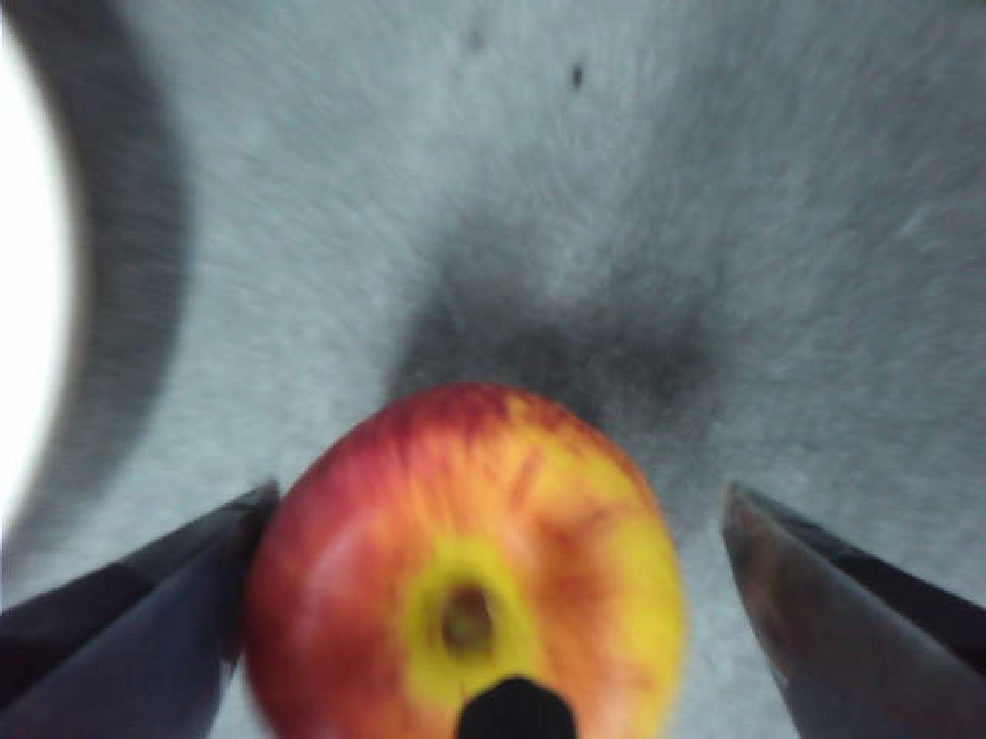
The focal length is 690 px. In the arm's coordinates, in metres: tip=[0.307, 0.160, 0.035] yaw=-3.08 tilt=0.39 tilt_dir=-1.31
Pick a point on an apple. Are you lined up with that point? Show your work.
Apple: at (473, 542)
Spot straight below the gripper: (504, 501)
Offset right in the image ≈ -0.001 m
Offset up in the image ≈ 0.002 m
Image right, in the arm's axes = (cos(yaw), sin(yaw)) = (cos(-3.08), sin(-3.08)) = (-0.998, -0.062)
Image up, in the arm's axes = (-sin(yaw), cos(yaw)) = (0.062, -0.998)
Move = offset right × image right + offset up × image up = -0.001 × (-0.998, -0.062) + 0.002 × (0.062, -0.998) = (0.001, -0.002) m
Goal = tip + move = (0.307, 0.160) + (0.001, -0.002) = (0.308, 0.158) m
Length of the move = √(0.001² + (-0.002)²) = 0.002 m
Lined up (within 0.02 m)? 0.002 < 0.02, so yes
